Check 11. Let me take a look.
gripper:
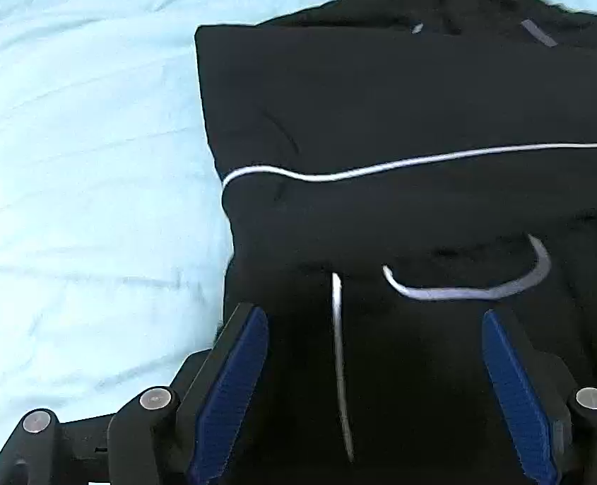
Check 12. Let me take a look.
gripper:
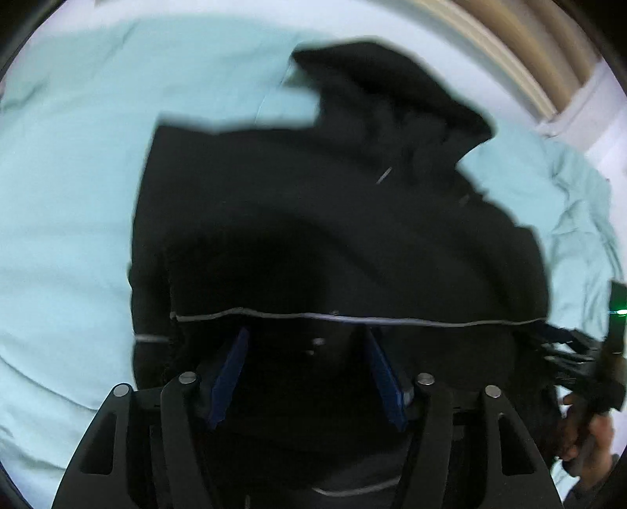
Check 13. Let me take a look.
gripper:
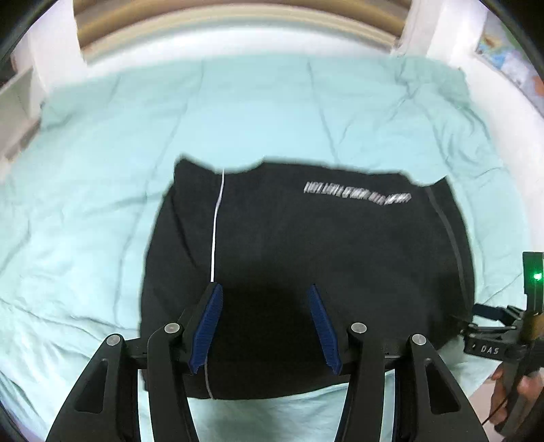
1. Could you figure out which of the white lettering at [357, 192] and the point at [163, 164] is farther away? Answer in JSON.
{"value": "point at [163, 164]"}
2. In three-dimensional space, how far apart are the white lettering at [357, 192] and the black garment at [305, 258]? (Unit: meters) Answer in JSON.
{"value_m": 0.127}
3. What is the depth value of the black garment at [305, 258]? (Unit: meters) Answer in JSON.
{"value_m": 0.248}
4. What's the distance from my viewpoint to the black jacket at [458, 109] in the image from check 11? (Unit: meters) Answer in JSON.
{"value_m": 0.321}
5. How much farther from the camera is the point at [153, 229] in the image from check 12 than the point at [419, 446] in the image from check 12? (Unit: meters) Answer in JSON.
{"value_m": 0.089}
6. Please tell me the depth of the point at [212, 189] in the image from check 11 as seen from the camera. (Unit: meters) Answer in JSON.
{"value_m": 0.327}
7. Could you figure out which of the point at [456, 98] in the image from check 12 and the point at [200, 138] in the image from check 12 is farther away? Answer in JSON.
{"value": "point at [456, 98] in the image from check 12"}
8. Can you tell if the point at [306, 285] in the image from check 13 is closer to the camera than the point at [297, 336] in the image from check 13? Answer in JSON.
{"value": false}
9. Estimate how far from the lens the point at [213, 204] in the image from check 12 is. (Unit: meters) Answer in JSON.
{"value_m": 0.144}
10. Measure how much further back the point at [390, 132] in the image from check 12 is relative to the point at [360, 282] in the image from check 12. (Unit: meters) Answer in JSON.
{"value_m": 0.083}
